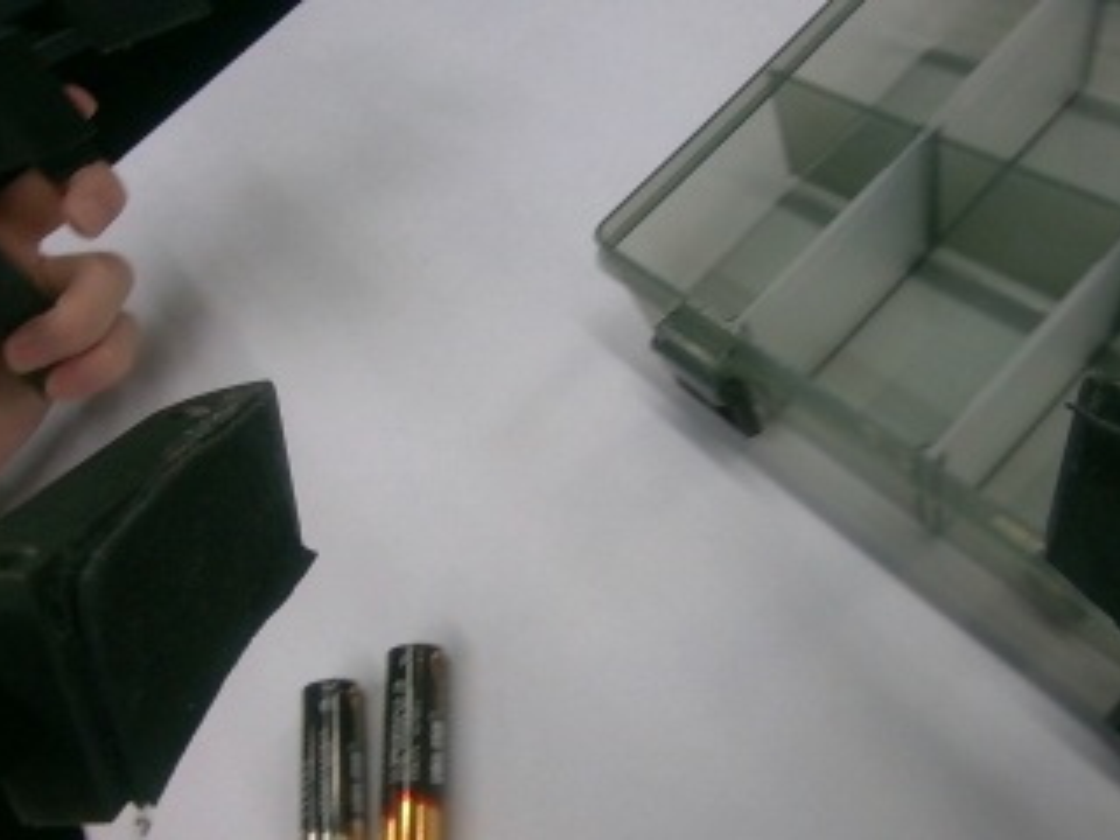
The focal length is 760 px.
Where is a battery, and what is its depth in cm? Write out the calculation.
Pixel: (334, 771)
Edge pixels: (302, 759), (362, 759)
Size in pixels = 362 - 302 = 60 px
Actual size: about 1.4 cm
Distance from the camera = focal length * actual size / size in pixels = 760 * 1.4 / 60 = 17.7 cm
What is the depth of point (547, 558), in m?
0.198
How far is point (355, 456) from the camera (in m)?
0.238
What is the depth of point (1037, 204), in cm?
15.9
